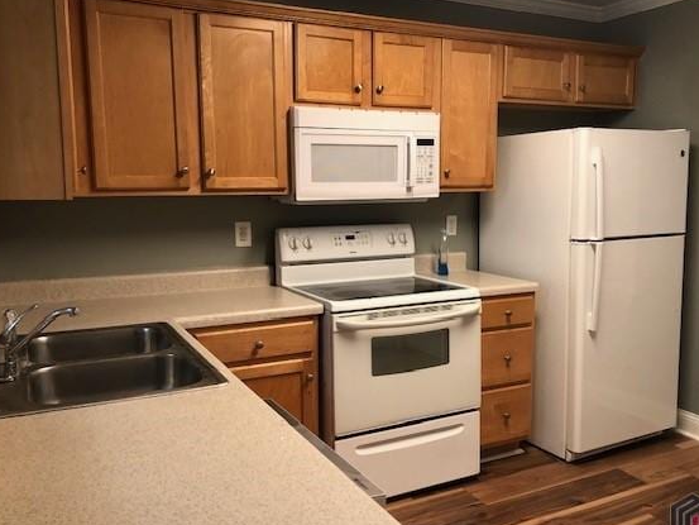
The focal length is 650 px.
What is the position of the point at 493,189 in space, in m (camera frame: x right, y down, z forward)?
(0.74, -0.37, 3.28)

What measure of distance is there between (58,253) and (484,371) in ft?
6.35

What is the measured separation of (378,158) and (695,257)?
1771 millimetres

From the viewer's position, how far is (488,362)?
300 cm

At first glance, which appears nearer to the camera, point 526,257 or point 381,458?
point 381,458

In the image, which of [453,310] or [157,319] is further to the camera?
[453,310]

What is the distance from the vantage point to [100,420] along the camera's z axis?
1.33 metres

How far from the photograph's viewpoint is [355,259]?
314 centimetres

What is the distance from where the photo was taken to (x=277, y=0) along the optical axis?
9.77 ft

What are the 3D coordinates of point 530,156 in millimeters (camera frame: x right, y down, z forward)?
(886, -520, 3145)

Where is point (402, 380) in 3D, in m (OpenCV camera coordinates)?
(0.22, 0.49, 2.70)

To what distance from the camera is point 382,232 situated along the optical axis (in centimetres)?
321

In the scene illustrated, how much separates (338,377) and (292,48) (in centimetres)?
137

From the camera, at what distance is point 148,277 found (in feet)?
9.37

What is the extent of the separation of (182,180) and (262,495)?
1.82 metres

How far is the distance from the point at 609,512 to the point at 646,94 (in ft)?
7.32

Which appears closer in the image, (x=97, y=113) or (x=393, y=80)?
(x=97, y=113)

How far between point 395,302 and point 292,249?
61cm

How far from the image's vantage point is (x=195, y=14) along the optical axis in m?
2.53

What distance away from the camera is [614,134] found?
2.93 meters

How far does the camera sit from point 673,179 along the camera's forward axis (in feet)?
10.2
